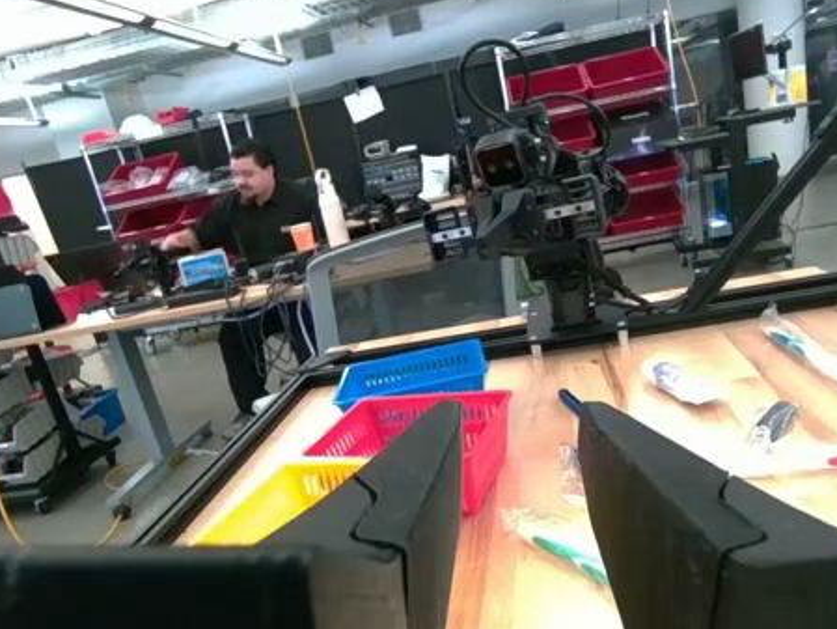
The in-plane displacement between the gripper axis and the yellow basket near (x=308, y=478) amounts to 5.3 in left and 8.4 in down.
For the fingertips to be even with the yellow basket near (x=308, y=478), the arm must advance 11.9 in.
